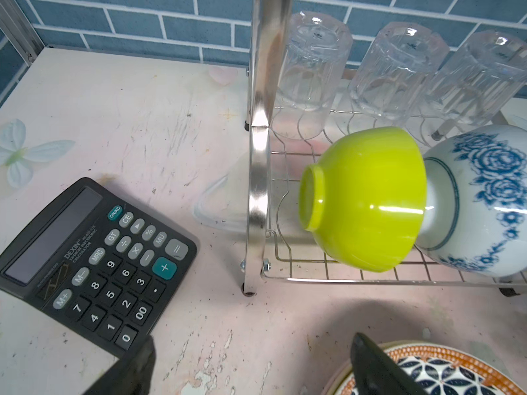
(1) How big is the gap between the gripper tips and the black calculator?
Solution: 20.2cm
(2) How far in the gripper's pointing direction does the blue-on-white bowl near [497, 198] lie beyond the fingertips?
Solution: 7.1cm
(3) Depth estimate for the lime bowl near [367, 198], please.
Solution: 13.7cm
(4) The gripper should point straight at the lime bowl near [367, 198]. How far must it move in each in-plane direction?
Solution: 7.3cm right / 3.5cm up
